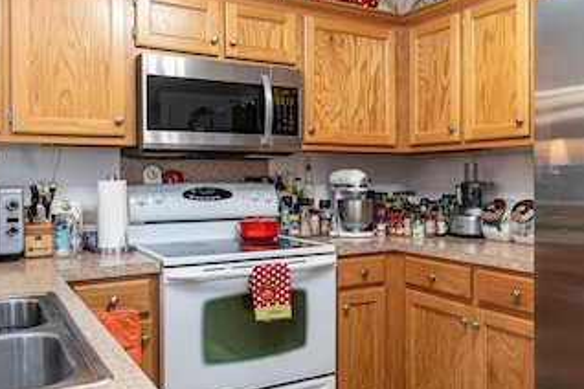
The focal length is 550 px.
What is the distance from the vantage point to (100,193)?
241cm

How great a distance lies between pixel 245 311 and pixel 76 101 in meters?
1.10

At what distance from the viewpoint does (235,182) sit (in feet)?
9.68

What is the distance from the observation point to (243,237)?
2.77m

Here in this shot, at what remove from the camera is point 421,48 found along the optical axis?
2917mm

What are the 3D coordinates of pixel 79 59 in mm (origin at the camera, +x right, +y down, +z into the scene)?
(-865, -560, 2320)

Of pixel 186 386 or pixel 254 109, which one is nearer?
pixel 186 386

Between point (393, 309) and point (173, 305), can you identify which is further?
point (393, 309)

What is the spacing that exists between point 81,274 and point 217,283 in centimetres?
50

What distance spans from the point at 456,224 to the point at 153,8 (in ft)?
5.93

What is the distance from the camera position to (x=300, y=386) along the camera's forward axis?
7.99ft

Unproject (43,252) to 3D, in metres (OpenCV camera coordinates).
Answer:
(-1.01, 0.23, 2.34)

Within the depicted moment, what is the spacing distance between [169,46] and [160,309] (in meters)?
1.14

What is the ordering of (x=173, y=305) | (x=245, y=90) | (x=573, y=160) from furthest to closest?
(x=245, y=90)
(x=173, y=305)
(x=573, y=160)

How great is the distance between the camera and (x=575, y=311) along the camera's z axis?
157cm

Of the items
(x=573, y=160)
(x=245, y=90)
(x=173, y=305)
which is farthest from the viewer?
(x=245, y=90)

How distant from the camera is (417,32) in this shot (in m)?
2.94

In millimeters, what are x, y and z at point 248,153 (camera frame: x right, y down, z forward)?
(-212, -215, 2832)

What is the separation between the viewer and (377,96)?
2.98 m

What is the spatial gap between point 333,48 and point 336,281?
3.96 feet

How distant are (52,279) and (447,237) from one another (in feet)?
6.16

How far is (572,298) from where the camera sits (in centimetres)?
157

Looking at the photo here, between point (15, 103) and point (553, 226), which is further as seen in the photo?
point (15, 103)
